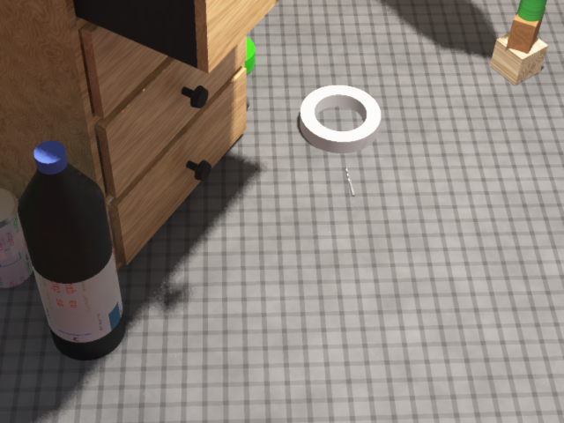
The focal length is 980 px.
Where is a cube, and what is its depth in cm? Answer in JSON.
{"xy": [517, 60], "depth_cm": 145.3}
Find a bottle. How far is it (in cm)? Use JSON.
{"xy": [72, 256], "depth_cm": 100.3}
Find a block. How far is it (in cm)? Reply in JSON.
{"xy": [523, 33], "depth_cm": 142.7}
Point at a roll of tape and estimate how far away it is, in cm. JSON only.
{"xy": [334, 137], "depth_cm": 136.9}
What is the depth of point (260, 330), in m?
1.19
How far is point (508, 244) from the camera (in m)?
1.29
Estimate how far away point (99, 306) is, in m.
1.09
